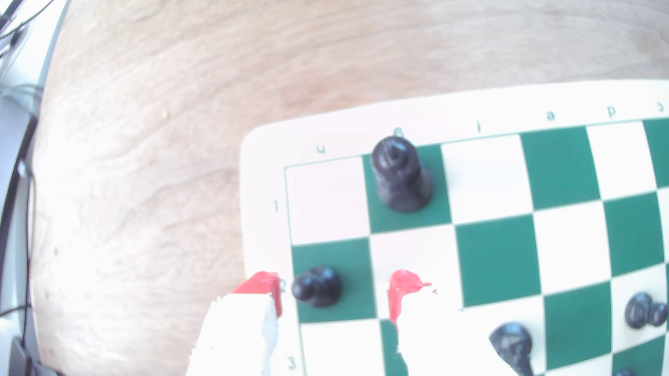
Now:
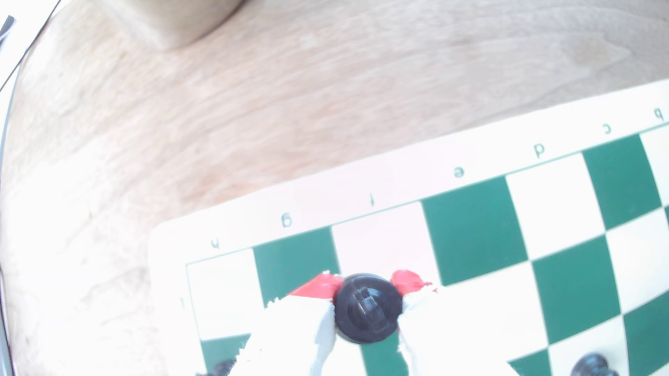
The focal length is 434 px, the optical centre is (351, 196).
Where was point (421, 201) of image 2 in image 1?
[520, 134]
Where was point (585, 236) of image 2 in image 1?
[643, 189]
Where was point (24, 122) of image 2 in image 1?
[83, 28]
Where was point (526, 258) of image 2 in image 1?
[599, 197]
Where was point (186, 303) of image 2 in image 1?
[279, 206]
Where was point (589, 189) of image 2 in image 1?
[645, 151]
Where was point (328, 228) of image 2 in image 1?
[438, 145]
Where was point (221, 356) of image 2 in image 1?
[313, 262]
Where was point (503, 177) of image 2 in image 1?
[584, 127]
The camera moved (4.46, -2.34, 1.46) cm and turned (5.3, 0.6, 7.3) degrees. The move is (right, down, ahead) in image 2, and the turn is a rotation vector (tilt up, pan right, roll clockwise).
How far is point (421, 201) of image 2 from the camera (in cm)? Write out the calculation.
In image 1: (520, 134)
Lens distortion: too large to triangulate
Estimated depth ≈ 17.4 cm
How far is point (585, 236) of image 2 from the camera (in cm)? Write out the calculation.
In image 1: (643, 189)
Lens distortion: too large to triangulate
Estimated depth ≈ 15.4 cm
